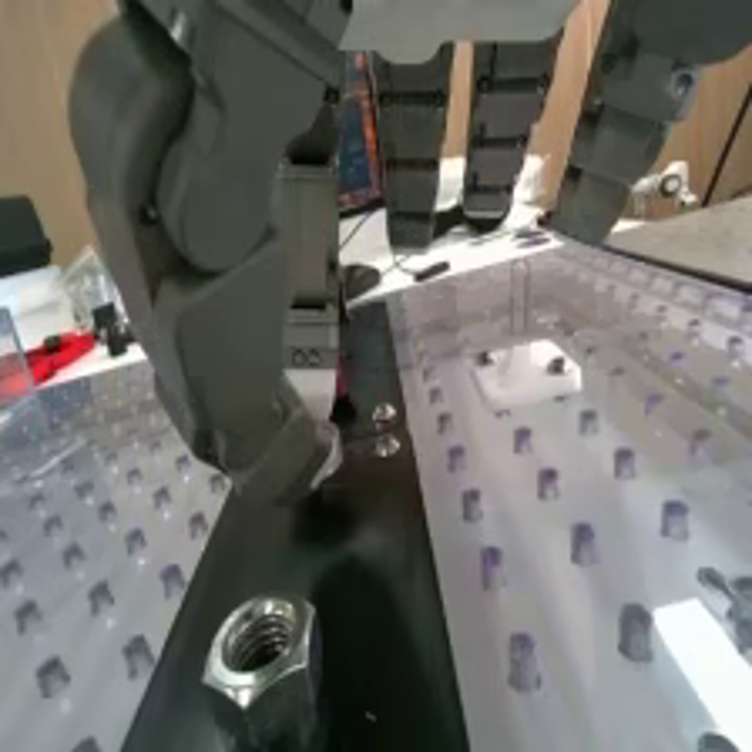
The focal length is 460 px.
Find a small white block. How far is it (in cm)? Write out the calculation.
Location: (528, 374)
Edge pixels: (479, 383), (575, 363)
Apparent span = sqrt((575 - 479)^2 + (383 - 363)^2) = 98 px
True span: about 3.9 cm
Distance = focal length * true span / apparent span = 460 * 3.9 / 98 = 18.3 cm
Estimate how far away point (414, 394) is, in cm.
22.1
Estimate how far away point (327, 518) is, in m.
0.140
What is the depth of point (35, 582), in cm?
16.4
